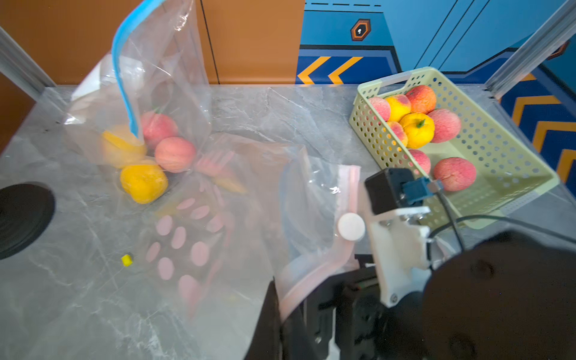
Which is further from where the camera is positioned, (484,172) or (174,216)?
(484,172)

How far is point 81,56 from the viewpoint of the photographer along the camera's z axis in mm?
447

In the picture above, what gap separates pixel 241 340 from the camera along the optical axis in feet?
0.89

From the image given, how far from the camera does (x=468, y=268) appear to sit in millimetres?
80

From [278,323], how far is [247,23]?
50.2 cm

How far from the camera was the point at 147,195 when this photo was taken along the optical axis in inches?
12.68

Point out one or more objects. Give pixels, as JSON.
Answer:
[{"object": "clear zip-top bag", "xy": [311, 192]}]

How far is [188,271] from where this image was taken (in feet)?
1.00

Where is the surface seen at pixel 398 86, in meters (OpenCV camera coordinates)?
(0.263, -0.189, 0.454)

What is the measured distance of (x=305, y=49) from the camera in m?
0.48

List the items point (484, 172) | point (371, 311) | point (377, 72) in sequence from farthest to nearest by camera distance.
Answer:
point (377, 72) > point (484, 172) > point (371, 311)

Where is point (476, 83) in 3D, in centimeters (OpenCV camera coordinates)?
(57.8, -25.7, 59.8)

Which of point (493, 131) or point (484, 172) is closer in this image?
point (493, 131)

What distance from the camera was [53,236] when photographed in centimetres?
31.9

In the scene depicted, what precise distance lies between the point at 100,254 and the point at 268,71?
1.594ft

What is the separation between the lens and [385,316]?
0.476 ft

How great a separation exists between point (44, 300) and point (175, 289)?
0.18 metres

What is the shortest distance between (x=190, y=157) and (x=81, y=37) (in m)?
0.35
